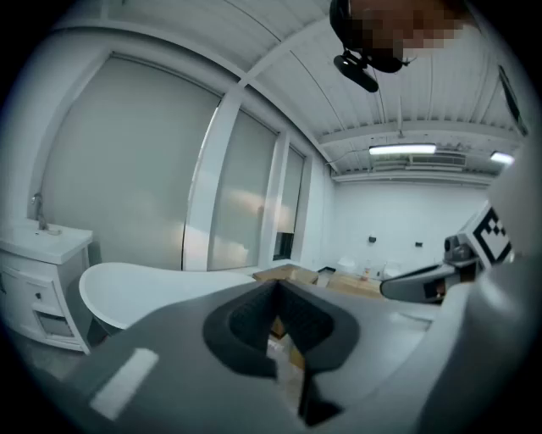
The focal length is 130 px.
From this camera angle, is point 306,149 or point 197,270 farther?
point 306,149

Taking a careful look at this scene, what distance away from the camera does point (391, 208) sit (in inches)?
102.62

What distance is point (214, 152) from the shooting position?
3.745 ft

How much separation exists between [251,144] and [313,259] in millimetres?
2693

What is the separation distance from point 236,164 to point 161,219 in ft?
3.454

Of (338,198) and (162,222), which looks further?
(338,198)

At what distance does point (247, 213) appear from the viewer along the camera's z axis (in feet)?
5.588

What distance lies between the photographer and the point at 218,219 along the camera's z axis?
140.9cm

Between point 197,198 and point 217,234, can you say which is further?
point 217,234

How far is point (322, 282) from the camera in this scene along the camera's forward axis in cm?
239.1

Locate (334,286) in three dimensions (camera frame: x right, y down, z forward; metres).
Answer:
(0.566, 0.636, 1.025)

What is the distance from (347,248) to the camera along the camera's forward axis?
10.577 feet

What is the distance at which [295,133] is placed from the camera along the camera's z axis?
2037 millimetres

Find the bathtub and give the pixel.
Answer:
[144, 289]

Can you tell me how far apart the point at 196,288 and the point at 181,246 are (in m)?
0.444

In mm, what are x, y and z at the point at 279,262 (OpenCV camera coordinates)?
(116, 823, 2241)

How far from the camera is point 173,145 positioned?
95.8 cm

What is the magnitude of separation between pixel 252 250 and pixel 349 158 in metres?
3.229
